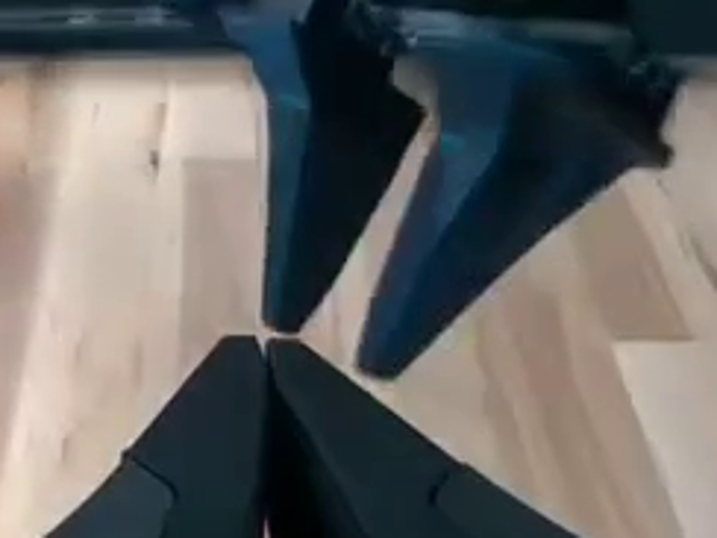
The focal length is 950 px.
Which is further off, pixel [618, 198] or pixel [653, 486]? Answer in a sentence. Pixel [618, 198] is farther.
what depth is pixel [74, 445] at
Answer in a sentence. The depth is 12.8 in.
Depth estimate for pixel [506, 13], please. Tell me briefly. About 8.3 in.
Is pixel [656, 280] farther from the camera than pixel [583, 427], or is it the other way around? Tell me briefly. Farther: pixel [656, 280]
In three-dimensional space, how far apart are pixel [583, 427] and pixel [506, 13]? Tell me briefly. Just about 7.3 in.
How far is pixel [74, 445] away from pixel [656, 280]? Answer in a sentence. I get 9.5 in.
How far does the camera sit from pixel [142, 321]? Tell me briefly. Looks like 14.5 in.
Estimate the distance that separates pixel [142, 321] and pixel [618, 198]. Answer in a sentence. I'd say 8.7 in.
